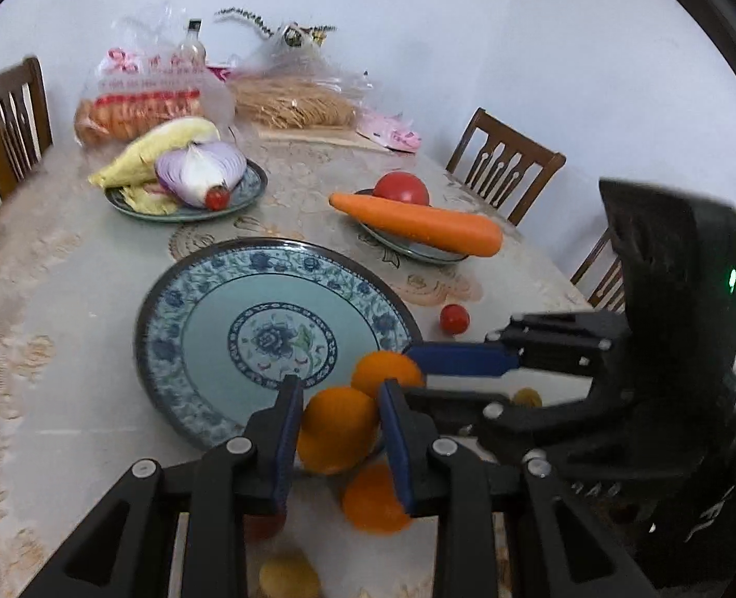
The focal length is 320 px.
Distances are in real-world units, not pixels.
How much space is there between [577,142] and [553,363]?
130.3cm

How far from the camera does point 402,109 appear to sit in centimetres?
120.1

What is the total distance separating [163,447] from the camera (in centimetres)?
11.9

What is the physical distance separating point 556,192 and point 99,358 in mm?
1424

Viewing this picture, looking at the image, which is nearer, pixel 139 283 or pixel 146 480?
pixel 146 480

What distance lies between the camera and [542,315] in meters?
0.16

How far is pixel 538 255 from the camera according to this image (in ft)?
1.61

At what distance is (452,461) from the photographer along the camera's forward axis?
0.07 m

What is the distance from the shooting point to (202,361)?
157mm

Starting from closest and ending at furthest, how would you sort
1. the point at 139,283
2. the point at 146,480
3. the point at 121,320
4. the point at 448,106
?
the point at 146,480 < the point at 121,320 < the point at 139,283 < the point at 448,106

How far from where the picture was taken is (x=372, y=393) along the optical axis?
135 mm

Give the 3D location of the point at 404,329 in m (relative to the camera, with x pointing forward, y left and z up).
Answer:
(0.216, -0.025, -0.021)

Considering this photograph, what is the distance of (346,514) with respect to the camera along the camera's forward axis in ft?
0.38

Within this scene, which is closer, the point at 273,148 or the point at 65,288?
the point at 65,288

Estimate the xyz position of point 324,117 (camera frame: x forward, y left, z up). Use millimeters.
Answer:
(559, 80, 364)

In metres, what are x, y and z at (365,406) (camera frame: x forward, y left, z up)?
(0.116, 0.001, -0.041)

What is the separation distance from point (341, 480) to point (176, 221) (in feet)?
0.81

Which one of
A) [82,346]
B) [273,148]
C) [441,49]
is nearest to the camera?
[82,346]

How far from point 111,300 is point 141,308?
0.05 metres

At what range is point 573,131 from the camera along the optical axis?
37.98 inches

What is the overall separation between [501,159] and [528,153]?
11.7cm

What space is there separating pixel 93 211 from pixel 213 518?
31.9 centimetres

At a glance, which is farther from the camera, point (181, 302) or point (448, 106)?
point (448, 106)
